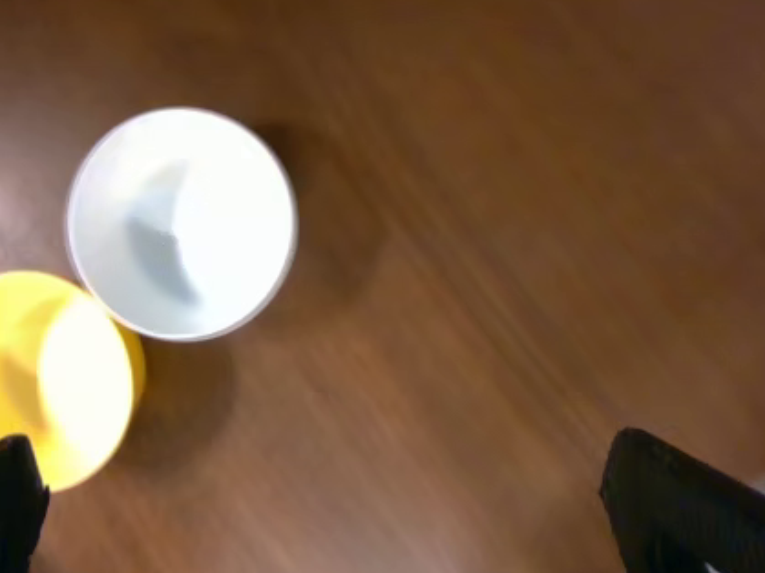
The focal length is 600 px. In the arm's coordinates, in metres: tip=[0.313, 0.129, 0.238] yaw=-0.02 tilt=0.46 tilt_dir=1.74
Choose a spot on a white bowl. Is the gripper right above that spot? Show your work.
White bowl: pixel (179, 216)
Where the gripper would land: (368, 310)
Gap right in the image ≈ -0.111 m
Gap up in the image ≈ 0.054 m
Image right, in the arm's axes = (cos(yaw), sin(yaw)) = (cos(-0.02), sin(-0.02)) = (1.000, -0.020)
Image up, in the arm's axes = (-sin(yaw), cos(yaw)) = (0.020, 1.000)
Move = gap right × image right + gap up × image up = -0.111 × (1.000, -0.020) + 0.054 × (0.020, 1.000) = (-0.110, 0.056) m
New position = tip + move = (0.313, 0.129) + (-0.110, 0.056) = (0.203, 0.185) m
Length of the move = √((-0.110)² + 0.056²) = 0.123 m
Lined up (within 0.02 m)? 0.123 ≥ 0.02, so no
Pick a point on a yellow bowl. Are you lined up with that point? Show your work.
Yellow bowl: pixel (33, 369)
Where the gripper would land: (368, 310)
Gap right in the image ≈ -0.205 m
Gap up in the image ≈ -0.041 m
Image right, in the arm's axes = (cos(yaw), sin(yaw)) = (cos(-0.02), sin(-0.02)) = (1.000, -0.020)
Image up, in the arm's axes = (-sin(yaw), cos(yaw)) = (0.020, 1.000)
Move = gap right × image right + gap up × image up = -0.205 × (1.000, -0.020) + (-0.041) × (0.020, 1.000) = (-0.206, -0.037) m
New position = tip + move = (0.313, 0.129) + (-0.206, -0.037) = (0.107, 0.092) m
Length of the move = √((-0.206)² + (-0.037)²) = 0.209 m
Lined up (within 0.02 m)? 0.209 ≥ 0.02, so no
